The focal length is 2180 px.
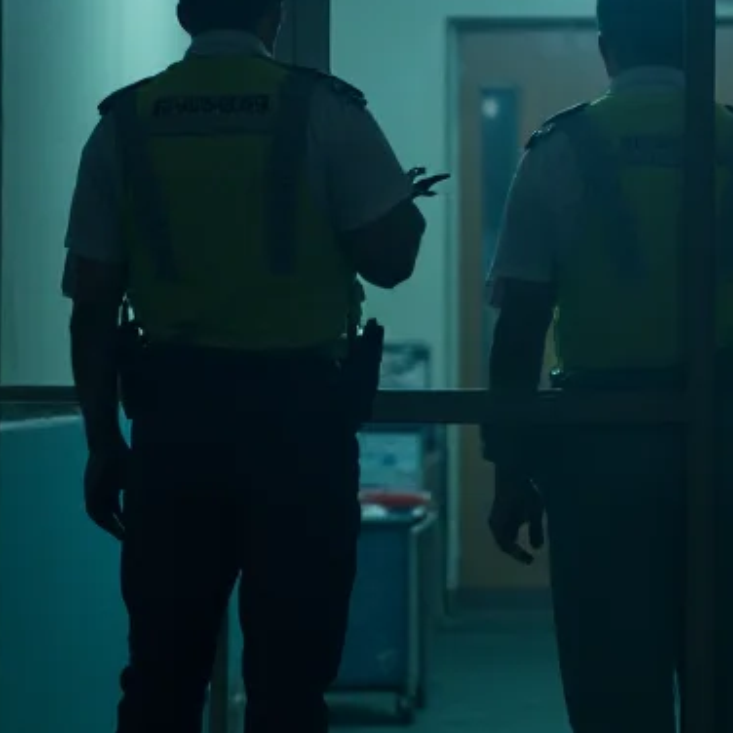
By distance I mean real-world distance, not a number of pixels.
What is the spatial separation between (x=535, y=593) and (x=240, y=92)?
12.4 ft

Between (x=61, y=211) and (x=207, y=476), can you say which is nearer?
(x=207, y=476)

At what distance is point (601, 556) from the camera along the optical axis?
12.1ft

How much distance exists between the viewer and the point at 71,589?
410 cm

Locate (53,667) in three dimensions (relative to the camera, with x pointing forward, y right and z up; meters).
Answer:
(4.09, -0.58, -0.55)

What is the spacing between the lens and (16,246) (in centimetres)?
412

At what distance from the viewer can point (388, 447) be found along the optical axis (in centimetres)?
608

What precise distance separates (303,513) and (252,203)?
48 cm

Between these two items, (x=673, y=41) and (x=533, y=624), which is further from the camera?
(x=533, y=624)

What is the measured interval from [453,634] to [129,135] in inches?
154

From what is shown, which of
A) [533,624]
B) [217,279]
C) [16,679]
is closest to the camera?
[217,279]

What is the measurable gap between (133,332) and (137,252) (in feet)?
0.41

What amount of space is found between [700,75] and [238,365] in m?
1.00

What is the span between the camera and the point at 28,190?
13.5ft

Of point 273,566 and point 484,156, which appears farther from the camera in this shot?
point 484,156

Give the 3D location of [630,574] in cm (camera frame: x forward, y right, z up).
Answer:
(369, 45, -35)

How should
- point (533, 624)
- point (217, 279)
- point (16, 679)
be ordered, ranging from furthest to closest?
point (533, 624), point (16, 679), point (217, 279)

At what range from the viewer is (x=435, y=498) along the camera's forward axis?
6156 mm

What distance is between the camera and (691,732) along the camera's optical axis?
148 inches

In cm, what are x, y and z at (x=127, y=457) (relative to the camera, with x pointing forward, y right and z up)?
(341, -37, -14)

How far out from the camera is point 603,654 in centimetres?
367

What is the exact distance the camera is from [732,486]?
3.73 metres

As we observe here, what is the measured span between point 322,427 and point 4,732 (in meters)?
1.03
